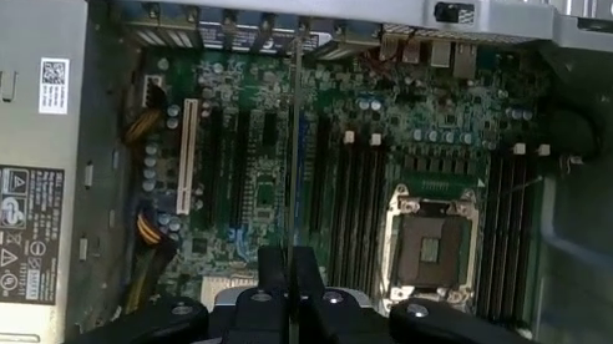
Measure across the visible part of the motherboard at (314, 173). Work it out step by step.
Actual size ~ 31.2 cm
Edge pixels: (141, 173), (535, 173)
Size in the image = 535 - 141 = 394 px
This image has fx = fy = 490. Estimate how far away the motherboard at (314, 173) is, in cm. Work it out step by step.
Distance from the camera = focal length * actual size / size in the image = 490 * 31.2 / 394 = 38.8 cm
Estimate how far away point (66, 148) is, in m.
0.23
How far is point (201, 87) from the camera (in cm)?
37.7
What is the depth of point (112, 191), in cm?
31.6
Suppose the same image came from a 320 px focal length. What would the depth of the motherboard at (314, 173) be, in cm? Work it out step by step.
Distance from the camera = focal length * actual size / size in the image = 320 * 31.2 / 394 = 25.3 cm
